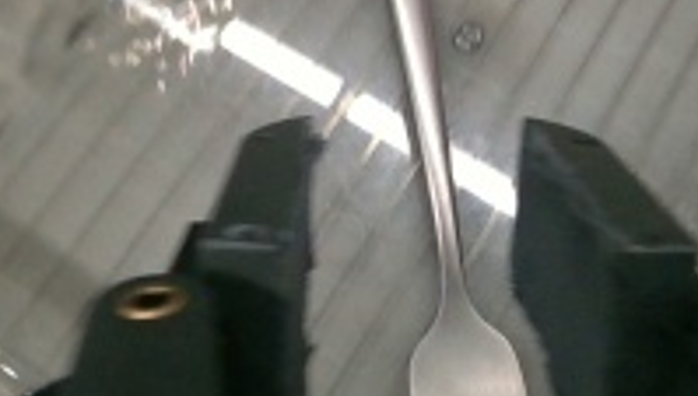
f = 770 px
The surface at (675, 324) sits 8 cm from the camera.
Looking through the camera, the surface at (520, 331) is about 16 cm away.
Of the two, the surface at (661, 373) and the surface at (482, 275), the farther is the surface at (482, 275).
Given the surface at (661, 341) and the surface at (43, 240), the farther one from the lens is the surface at (43, 240).
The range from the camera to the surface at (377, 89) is 17 cm.
